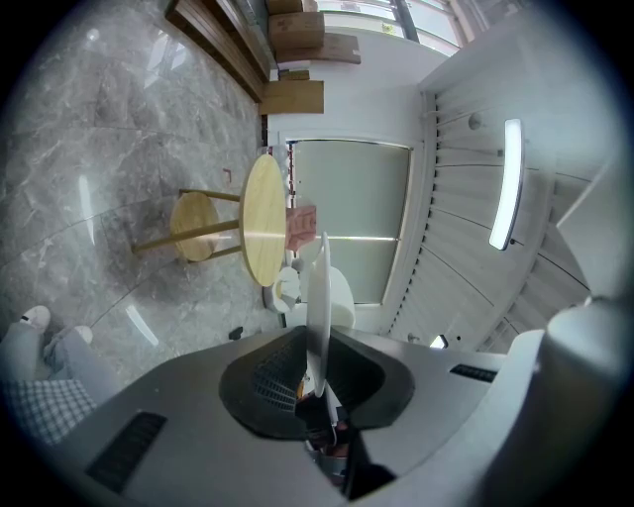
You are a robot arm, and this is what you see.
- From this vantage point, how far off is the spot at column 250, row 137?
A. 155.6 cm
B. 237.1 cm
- A
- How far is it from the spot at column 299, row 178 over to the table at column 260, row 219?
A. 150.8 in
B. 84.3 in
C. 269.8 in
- B
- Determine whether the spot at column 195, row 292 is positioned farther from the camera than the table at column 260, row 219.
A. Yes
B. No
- A
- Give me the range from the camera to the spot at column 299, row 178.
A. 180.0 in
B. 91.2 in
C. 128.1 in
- B
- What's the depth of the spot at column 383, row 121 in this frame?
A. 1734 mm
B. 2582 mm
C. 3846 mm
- A
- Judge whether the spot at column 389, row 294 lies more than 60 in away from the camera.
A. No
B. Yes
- B
